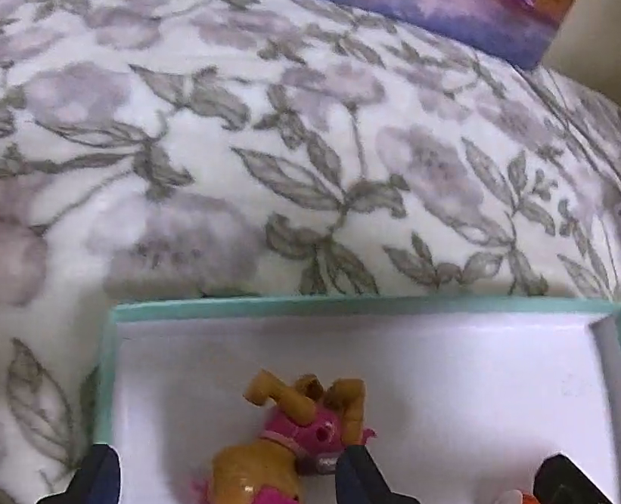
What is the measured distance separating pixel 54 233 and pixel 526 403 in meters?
0.247

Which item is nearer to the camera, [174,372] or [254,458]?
[254,458]

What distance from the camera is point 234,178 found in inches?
8.97

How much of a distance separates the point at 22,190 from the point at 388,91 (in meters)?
0.230

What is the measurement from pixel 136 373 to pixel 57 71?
19.4 centimetres

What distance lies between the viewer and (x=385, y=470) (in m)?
0.179

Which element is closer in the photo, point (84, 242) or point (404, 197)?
point (84, 242)

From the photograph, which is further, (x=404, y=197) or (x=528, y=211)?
(x=528, y=211)

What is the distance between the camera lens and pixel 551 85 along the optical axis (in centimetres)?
40.2

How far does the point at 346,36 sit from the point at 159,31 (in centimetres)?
13.4

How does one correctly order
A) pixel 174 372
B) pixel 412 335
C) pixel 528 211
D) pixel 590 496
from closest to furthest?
pixel 590 496 < pixel 174 372 < pixel 412 335 < pixel 528 211

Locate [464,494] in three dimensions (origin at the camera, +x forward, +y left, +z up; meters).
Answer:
(0.184, -0.075, -0.106)

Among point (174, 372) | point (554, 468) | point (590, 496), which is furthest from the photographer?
point (174, 372)

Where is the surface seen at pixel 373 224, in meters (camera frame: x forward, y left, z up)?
(0.239, -0.033, 0.014)

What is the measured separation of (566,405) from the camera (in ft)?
0.740

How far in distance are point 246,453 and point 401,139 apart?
0.694 ft

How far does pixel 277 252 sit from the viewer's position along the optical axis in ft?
0.701

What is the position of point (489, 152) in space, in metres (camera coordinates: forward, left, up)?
(0.302, -0.125, 0.072)

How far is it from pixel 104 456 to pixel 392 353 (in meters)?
0.140

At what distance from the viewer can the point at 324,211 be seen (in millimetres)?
234

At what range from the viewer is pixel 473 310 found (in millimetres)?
213

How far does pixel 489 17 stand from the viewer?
35.2 centimetres

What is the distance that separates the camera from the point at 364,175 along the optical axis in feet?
0.835
